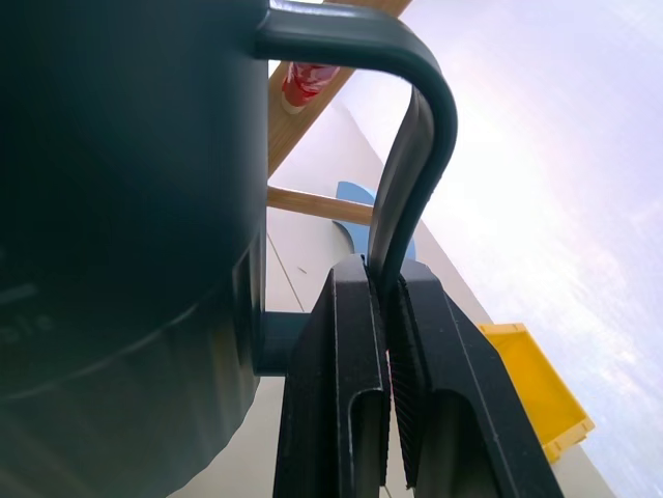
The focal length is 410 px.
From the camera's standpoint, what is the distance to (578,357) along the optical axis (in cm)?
60.4

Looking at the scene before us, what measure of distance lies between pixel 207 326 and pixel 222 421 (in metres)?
0.036

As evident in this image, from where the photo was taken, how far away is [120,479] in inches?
3.43

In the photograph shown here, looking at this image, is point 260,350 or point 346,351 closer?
point 346,351

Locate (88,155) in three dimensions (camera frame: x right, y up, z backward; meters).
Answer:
(-0.034, 0.013, -0.058)

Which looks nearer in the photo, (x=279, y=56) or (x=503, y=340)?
(x=279, y=56)

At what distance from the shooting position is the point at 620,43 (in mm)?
549

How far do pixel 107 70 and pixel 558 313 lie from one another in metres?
0.698

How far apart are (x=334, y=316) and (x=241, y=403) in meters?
0.048

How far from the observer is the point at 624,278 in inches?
22.23

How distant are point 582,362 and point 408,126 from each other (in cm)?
67.2

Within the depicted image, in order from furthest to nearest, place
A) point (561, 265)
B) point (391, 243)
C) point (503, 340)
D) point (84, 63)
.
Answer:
point (561, 265) > point (503, 340) > point (391, 243) > point (84, 63)

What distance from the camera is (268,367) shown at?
9.9 cm

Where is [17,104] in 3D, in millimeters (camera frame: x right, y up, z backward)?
(-41, 19, -54)

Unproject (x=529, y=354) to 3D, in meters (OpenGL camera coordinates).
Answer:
(0.219, -0.114, -0.437)

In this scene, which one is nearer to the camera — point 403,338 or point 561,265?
point 403,338

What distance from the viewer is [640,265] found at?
0.550 metres

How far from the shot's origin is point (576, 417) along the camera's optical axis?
1.301 feet

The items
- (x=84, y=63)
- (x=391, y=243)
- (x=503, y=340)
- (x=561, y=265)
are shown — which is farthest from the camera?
(x=561, y=265)

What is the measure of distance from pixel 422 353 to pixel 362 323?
11 millimetres

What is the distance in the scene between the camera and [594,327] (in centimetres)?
59.0

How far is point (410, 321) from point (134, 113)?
0.053m

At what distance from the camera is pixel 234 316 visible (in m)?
0.079
